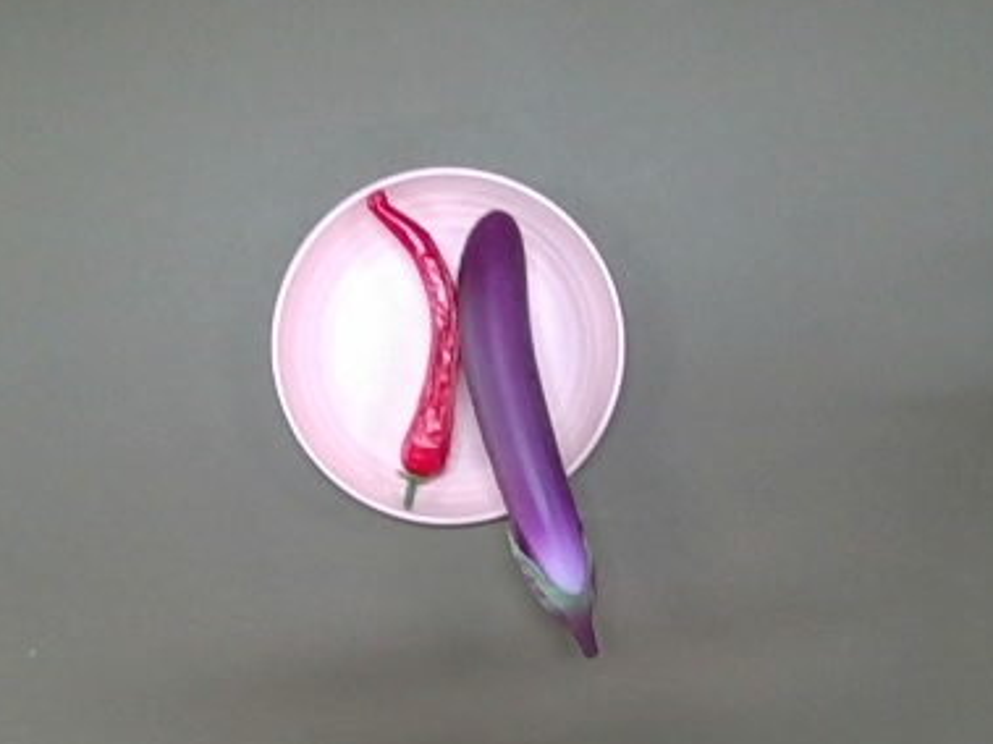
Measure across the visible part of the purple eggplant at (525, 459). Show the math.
Real size ≈ 21.5 cm
Edge pixels: (476, 226), (559, 616)
Apparent size = √((559 - 476)² + (616 - 226)²) = 399 px
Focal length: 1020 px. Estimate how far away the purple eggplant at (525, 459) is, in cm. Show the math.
Distance = focal length × real size / apparent size = 1020 × 21.5 / 399 = 55.0 cm
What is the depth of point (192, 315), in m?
0.591
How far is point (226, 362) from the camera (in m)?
0.593
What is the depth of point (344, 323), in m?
0.581
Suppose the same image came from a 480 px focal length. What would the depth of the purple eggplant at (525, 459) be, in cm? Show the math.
Distance = focal length × real size / apparent size = 480 × 21.5 / 399 = 25.9 cm
